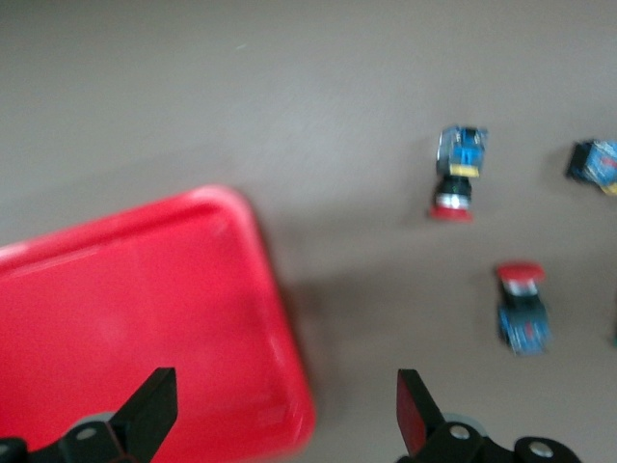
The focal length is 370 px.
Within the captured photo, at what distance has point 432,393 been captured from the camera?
37.7cm

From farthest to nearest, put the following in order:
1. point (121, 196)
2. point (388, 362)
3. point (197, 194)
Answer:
1. point (388, 362)
2. point (121, 196)
3. point (197, 194)

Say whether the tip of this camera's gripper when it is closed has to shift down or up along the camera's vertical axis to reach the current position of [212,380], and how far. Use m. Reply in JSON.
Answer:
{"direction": "down", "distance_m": 0.083}

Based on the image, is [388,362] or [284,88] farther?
[388,362]

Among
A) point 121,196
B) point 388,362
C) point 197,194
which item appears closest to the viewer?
point 197,194

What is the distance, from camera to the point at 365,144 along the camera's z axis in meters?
0.341

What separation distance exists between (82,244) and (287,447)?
270 millimetres

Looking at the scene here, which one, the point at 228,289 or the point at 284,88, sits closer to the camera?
the point at 284,88

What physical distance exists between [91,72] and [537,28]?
397 mm

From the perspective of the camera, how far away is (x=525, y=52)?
32.8 cm

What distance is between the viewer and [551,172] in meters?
0.344

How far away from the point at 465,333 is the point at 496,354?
0.129 ft

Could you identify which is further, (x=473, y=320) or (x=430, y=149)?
(x=473, y=320)

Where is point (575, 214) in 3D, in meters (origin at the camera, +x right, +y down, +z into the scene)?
(0.249, -0.020, 0.350)

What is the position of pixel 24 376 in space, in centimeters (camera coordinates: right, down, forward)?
(-29.1, 14.3, 37.6)

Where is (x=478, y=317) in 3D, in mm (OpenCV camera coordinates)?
(164, 81, 365)

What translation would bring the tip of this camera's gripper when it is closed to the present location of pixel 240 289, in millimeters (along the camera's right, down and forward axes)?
(-58, -10, 195)

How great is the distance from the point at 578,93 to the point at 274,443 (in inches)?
16.91

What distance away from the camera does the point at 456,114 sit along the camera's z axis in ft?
1.103

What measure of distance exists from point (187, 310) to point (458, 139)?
29.2 centimetres

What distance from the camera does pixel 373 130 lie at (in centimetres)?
33.9

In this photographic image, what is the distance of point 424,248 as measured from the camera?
35.5 cm

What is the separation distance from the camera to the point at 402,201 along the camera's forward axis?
348 millimetres

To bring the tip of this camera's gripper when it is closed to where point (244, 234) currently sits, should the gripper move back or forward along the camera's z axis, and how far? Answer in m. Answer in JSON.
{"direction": "forward", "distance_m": 0.161}

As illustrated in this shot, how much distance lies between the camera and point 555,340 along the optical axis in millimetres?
368

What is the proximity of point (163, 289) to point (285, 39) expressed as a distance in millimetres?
258

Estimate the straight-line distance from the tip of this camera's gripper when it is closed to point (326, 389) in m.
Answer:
0.233
